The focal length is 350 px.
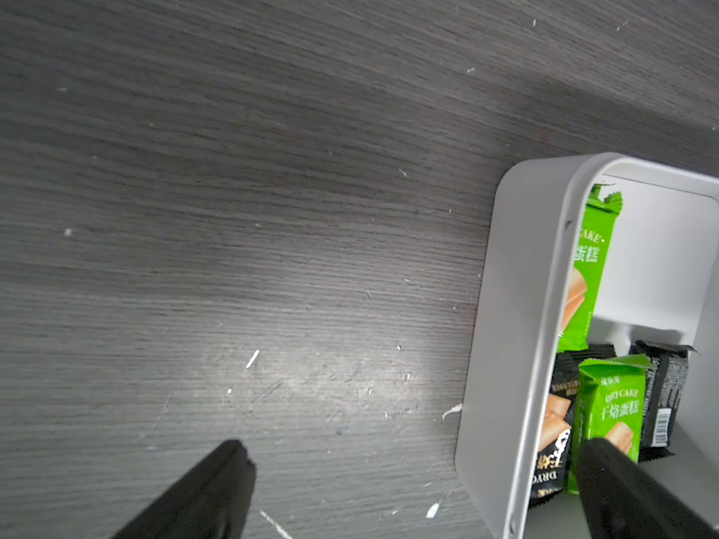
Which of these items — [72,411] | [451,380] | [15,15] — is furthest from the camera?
[451,380]

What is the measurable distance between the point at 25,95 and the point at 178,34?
5.3cm

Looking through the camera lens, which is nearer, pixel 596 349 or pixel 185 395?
pixel 185 395

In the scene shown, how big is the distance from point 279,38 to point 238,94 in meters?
0.026

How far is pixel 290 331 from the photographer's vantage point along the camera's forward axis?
0.168m

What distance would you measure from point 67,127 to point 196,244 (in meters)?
0.054

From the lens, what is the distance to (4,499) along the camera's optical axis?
156 millimetres

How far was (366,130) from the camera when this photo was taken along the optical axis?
0.518 ft

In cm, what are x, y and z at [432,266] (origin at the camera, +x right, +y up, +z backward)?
(3.8, 0.2, -17.7)

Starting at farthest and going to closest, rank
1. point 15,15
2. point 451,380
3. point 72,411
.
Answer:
point 451,380, point 72,411, point 15,15

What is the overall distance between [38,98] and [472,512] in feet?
0.913

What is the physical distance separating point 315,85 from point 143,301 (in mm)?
108

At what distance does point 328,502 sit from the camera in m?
0.189

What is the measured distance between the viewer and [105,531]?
16.7cm

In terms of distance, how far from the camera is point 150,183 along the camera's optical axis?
14.5 centimetres

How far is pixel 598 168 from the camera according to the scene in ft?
0.404

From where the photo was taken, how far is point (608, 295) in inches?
7.90

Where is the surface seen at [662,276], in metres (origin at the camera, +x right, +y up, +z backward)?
(0.202, -0.004, -0.210)

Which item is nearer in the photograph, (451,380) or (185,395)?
(185,395)

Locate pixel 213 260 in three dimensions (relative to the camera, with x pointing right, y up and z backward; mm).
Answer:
(-59, 3, -155)

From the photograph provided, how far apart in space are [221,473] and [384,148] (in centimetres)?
12.9

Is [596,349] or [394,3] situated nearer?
[394,3]

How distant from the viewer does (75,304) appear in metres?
0.148
